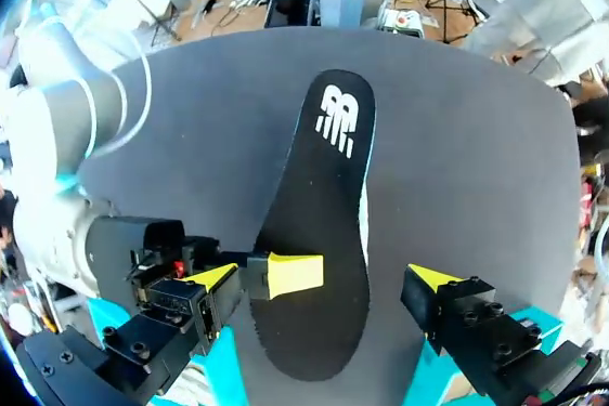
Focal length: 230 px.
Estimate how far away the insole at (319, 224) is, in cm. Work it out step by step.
Real size ≈ 6.5 cm
Endpoints: (263, 223), (359, 226)
Size in pixels = sqrt((359 - 263)^2 + (226 - 223)^2) = 96 px
Depth = focal length * real size / size in pixels = 230 * 6.5 / 96 = 15.6 cm
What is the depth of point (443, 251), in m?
0.380
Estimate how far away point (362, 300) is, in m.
0.146
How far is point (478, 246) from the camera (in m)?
0.377
